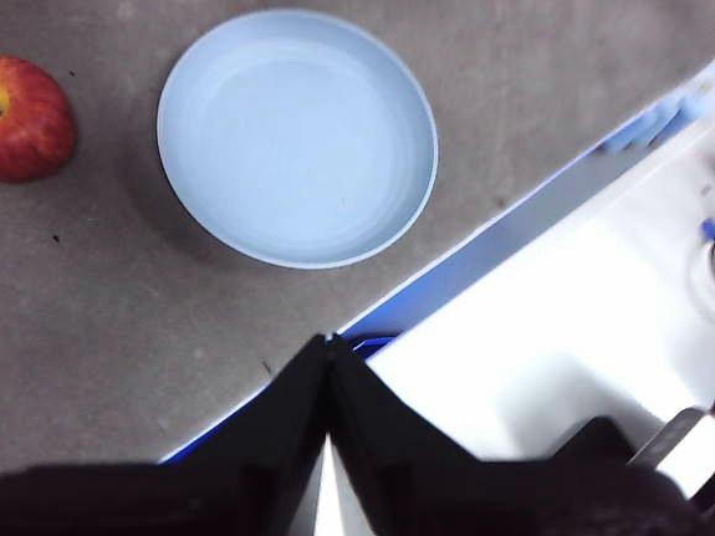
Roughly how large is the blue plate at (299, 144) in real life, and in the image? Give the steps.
Actual size ≈ 19.6 cm
Opposite edges: (158, 139), (435, 139)
Size in the image = 435 - 158 = 277 px
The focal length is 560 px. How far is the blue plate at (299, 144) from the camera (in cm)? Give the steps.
Distance from the camera = focal length · actual size / size in the image = 560 · 19.6 / 277 = 39.6 cm
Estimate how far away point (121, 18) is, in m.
0.42
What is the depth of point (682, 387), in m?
0.46
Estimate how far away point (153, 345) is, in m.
0.35
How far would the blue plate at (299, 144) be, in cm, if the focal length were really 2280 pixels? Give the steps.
Distance from the camera = focal length · actual size / size in the image = 2280 · 19.6 / 277 = 161.3 cm
